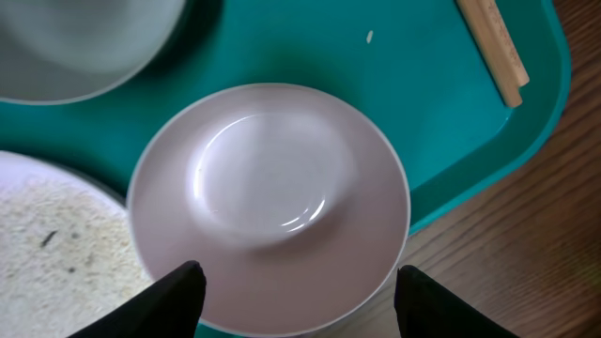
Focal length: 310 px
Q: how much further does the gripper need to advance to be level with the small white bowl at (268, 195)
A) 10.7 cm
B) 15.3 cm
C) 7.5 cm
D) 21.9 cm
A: C)
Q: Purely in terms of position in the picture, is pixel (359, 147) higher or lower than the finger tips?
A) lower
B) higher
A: B)
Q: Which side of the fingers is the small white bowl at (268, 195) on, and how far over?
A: left by 1.8 cm
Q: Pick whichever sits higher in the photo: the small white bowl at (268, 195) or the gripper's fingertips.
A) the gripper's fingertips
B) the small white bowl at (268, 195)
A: B)
